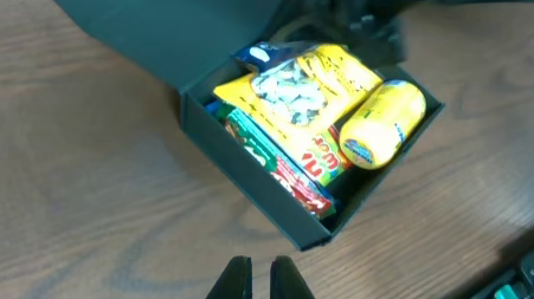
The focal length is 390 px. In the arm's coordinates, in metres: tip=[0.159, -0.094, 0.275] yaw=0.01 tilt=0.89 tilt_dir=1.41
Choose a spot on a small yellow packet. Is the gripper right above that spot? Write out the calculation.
Small yellow packet: at (296, 97)
Going straight down, the gripper lands at: (193, 297)
Offset right in the picture ≈ 0.089 m
Offset up in the picture ≈ 0.193 m
Picture right, in the arm's axes = (cos(yaw), sin(yaw)) = (cos(0.01), sin(0.01)) = (1.000, 0.010)
Picture up, in the arm's axes = (-sin(yaw), cos(yaw)) = (-0.010, 1.000)
Move = offset right · picture right + offset up · picture up = 0.089 · (1.000, 0.010) + 0.193 · (-0.010, 1.000) = (0.087, 0.194) m
Target = tip + move = (0.159, -0.094) + (0.087, 0.194) = (0.246, 0.100) m
Distance to move = √(0.087² + 0.194²) = 0.213 m
Lined up (within 0.02 m)? 0.213 ≥ 0.02, so no
